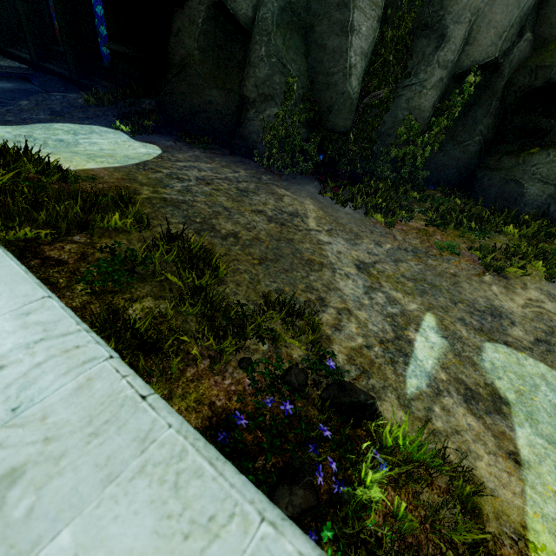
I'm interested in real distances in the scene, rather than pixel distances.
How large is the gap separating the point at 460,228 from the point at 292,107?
18.0 ft

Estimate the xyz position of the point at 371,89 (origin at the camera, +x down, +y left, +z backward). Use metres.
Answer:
(-4.94, -2.44, -7.26)

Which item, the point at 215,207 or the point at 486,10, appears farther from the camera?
the point at 486,10

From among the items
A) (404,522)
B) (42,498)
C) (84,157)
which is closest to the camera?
(42,498)

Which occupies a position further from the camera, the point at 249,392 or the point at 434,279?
the point at 434,279

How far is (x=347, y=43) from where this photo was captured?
6.46 metres

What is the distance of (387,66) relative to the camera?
7.18 meters

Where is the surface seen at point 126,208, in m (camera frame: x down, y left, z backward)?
(-1.00, 2.19, -4.02)

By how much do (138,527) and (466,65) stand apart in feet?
34.3

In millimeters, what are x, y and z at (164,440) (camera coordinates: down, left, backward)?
(211, 147, -362)

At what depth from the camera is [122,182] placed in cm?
502

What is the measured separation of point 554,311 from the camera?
5.06 meters

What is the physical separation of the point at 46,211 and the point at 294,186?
18.9ft

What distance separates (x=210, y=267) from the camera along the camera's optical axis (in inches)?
147

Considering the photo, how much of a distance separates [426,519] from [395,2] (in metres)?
9.83

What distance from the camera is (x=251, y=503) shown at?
33 centimetres

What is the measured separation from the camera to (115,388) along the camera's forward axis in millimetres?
399

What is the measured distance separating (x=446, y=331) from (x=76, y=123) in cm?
1101

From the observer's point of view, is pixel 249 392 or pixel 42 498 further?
pixel 249 392

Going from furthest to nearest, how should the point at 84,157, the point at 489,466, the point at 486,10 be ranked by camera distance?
the point at 486,10 > the point at 84,157 > the point at 489,466

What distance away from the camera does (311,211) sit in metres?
6.68

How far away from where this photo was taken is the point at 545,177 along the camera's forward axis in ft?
23.2

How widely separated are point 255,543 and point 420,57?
10076 mm
